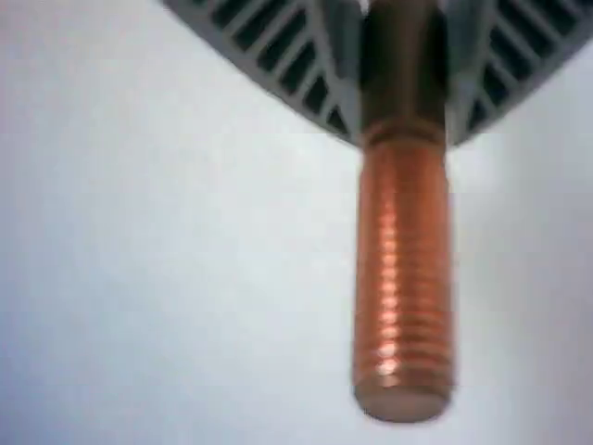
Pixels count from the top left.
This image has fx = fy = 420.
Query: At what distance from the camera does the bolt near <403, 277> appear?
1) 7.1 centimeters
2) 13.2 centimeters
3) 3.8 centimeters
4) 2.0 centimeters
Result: 1
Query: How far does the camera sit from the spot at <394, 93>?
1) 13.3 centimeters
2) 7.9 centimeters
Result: 2
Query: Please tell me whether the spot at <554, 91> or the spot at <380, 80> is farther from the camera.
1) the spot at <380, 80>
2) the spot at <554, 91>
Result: 2
